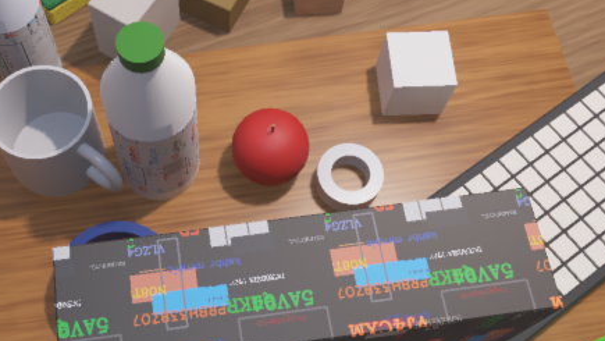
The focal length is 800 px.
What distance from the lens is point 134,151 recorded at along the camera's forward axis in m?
0.559

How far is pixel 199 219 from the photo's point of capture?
64.1 centimetres

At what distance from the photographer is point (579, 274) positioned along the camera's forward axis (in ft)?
2.088

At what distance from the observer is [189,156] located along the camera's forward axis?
0.601m

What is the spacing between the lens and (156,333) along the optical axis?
0.325 meters

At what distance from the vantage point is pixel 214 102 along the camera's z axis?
68.4cm

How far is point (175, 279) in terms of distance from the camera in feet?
1.097
